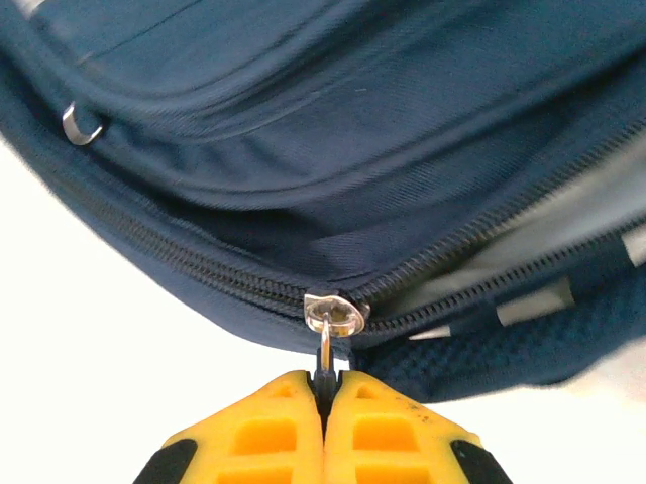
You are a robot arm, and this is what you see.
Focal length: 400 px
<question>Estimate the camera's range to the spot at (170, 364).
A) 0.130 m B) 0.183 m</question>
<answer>B</answer>
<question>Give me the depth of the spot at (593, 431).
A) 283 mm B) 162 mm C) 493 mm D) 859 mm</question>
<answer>B</answer>
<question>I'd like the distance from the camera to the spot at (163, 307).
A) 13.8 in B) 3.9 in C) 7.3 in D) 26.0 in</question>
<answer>C</answer>
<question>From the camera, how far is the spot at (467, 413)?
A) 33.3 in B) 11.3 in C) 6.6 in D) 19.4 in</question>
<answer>C</answer>
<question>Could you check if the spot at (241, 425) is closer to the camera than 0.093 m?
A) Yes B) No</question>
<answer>A</answer>
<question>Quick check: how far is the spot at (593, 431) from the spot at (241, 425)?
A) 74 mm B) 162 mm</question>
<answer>B</answer>
